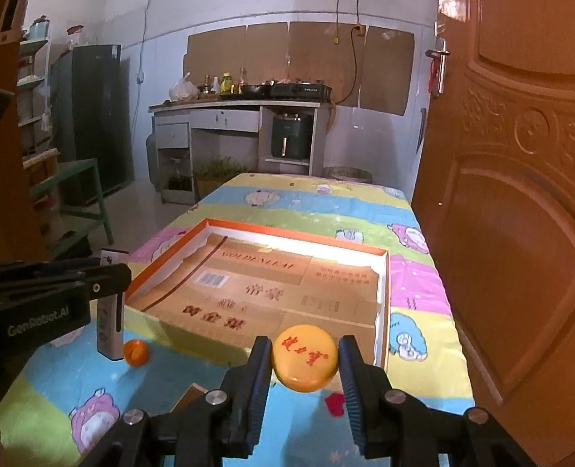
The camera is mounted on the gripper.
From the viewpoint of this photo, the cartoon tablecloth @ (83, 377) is 20.6 centimeters away.
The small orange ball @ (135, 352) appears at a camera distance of 23.7 centimeters.
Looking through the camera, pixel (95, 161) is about 124.7 centimeters away.
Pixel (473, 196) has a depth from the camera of 55.0 centimeters.
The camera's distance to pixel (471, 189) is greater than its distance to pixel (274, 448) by 38.7 centimeters.
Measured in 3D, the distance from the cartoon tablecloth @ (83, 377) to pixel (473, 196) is 78.0 centimeters.
